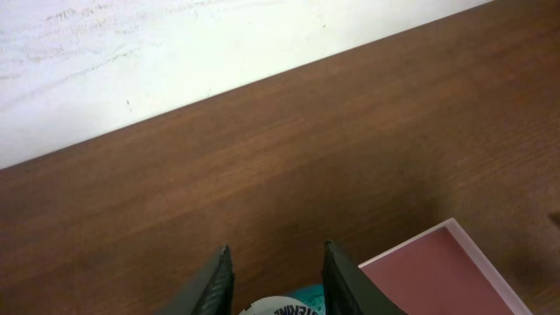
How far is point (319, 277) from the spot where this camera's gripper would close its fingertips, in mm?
185

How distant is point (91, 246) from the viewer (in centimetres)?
28.6

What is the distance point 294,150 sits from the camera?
0.33 metres

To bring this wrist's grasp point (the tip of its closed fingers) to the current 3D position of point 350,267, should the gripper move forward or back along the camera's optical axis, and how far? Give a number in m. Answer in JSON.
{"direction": "back", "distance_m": 0.020}

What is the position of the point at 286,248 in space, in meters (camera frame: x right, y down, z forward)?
(0.006, 0.088, 0.275)

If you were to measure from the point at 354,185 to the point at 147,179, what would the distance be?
23.2 centimetres

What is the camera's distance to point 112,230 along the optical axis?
0.965 feet

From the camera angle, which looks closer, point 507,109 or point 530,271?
point 530,271

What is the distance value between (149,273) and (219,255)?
9.06 inches

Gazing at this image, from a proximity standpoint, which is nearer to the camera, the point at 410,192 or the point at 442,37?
the point at 410,192

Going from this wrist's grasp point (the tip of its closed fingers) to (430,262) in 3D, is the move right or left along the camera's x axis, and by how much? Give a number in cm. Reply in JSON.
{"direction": "right", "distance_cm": 10.1}

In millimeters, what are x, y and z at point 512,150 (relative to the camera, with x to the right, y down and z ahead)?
(263, -10, 319)

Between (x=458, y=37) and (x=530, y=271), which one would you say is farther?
(x=458, y=37)

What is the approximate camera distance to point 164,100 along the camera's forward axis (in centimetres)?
35.9

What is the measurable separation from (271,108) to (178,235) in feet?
0.62

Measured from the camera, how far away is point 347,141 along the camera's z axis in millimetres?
336

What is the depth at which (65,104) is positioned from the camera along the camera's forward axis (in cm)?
30.9

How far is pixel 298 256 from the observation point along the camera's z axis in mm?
270

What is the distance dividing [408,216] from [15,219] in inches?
16.49

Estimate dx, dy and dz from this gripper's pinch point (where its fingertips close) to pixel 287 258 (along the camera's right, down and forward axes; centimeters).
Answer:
(0.7, 6.2, 17.5)

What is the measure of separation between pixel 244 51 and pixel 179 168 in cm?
16.2

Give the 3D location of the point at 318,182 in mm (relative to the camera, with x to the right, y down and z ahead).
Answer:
(42, 26, 310)

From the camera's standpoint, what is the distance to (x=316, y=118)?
0.36 metres

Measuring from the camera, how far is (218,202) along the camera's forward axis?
0.30 m

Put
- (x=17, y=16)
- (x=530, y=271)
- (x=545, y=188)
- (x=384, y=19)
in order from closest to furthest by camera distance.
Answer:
(x=17, y=16) → (x=530, y=271) → (x=545, y=188) → (x=384, y=19)

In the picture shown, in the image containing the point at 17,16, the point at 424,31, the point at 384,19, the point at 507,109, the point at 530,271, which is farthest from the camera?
the point at 424,31

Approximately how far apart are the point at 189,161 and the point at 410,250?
0.25 metres
